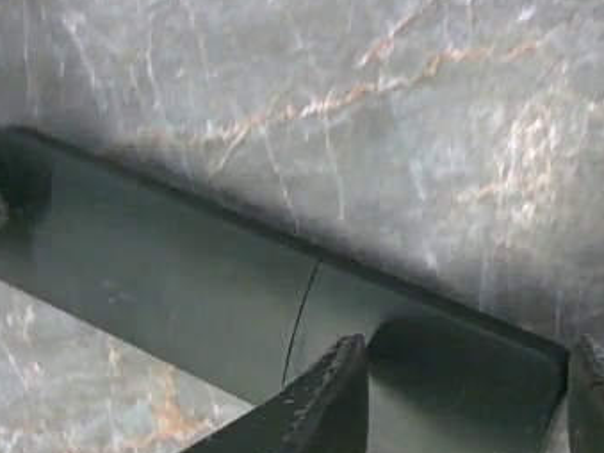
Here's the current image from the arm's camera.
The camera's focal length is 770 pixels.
Ranking the spot at pixel x=166, y=234 and the spot at pixel x=531, y=329 by depth, the farther comes out as the spot at pixel x=166, y=234.
The camera sees the spot at pixel x=72, y=357 at a depth of 0.229 m.
The distance between the lens and the spot at pixel x=65, y=223 is 0.198 m.
Of the spot at pixel x=195, y=157 and the spot at pixel x=560, y=446, the lower depth value goes to the spot at pixel x=560, y=446.
